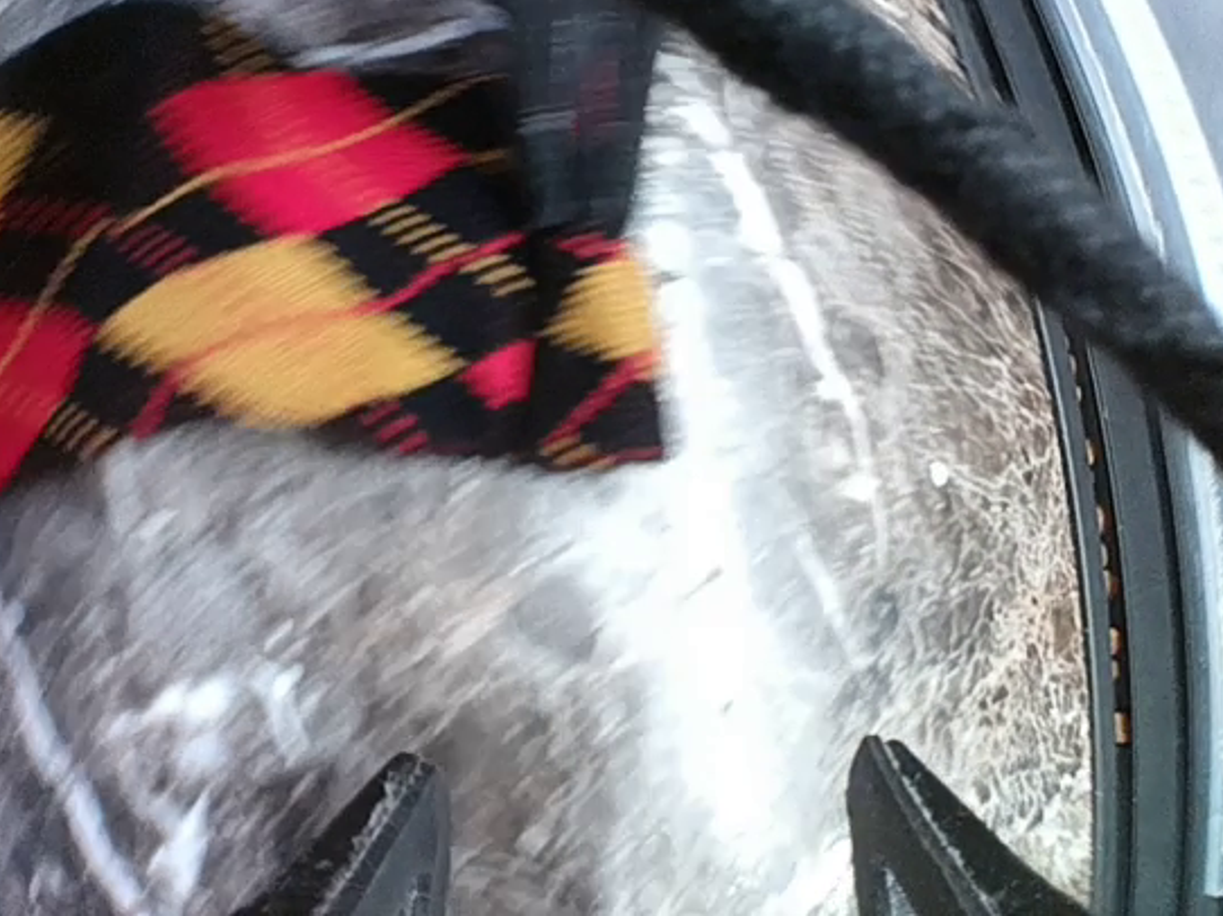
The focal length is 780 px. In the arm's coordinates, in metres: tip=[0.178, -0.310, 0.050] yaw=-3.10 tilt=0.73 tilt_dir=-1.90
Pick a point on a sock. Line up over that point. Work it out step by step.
Sock: pixel (269, 285)
Spot straight below the gripper: (583, 735)
Error right in the image ≈ -0.057 m
Error up in the image ≈ 0.074 m
Image right, in the arm's axes = (cos(yaw), sin(yaw)) = (cos(-3.10), sin(-3.10)) = (-0.999, -0.042)
Image up, in the arm's axes = (-sin(yaw), cos(yaw)) = (0.042, -0.999)
Move = error right × image right + error up × image up = -0.057 × (-0.999, -0.042) + 0.074 × (0.042, -0.999) = (0.060, -0.072) m
Target = tip + move = (0.178, -0.310) + (0.060, -0.072) = (0.238, -0.382) m
Length of the move = √(0.060² + (-0.072)²) = 0.094 m
Lined up to begin with (within 0.02 m)? 0.094 ≥ 0.02, so no
